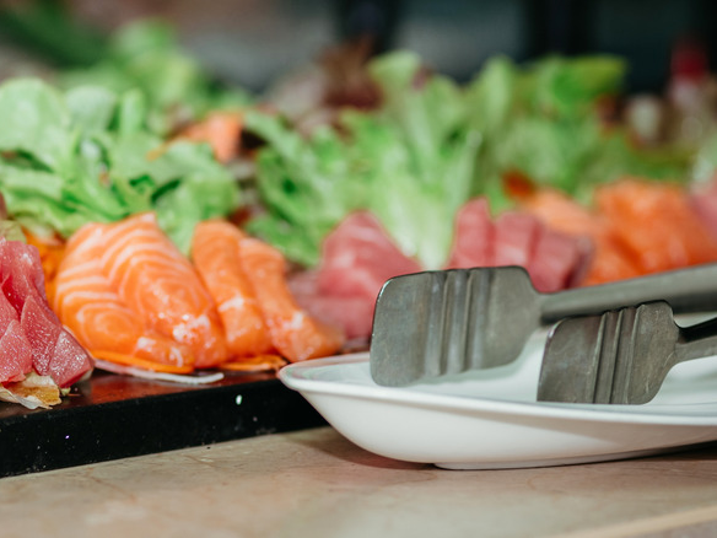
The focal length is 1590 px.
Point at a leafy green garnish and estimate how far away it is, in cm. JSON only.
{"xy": [92, 160], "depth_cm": 76.3}
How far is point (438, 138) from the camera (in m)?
0.98
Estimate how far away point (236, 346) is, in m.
0.71
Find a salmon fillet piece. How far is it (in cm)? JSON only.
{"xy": [230, 288], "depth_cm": 71.9}
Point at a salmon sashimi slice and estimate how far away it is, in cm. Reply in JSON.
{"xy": [163, 286], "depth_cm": 69.6}
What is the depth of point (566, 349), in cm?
60.9
